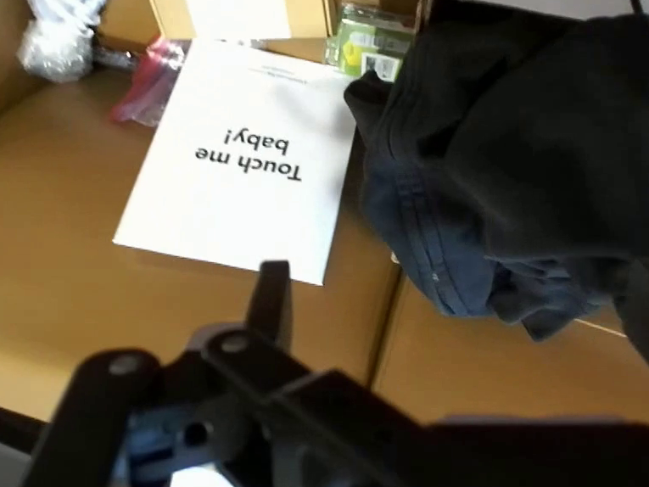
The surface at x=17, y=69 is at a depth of 85.6 cm.
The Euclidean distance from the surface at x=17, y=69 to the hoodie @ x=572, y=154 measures 77.3 cm.
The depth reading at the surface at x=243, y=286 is 67.9 cm.
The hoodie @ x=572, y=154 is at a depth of 36.1 cm.
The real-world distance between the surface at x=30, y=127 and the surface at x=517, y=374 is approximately 67.6 cm.
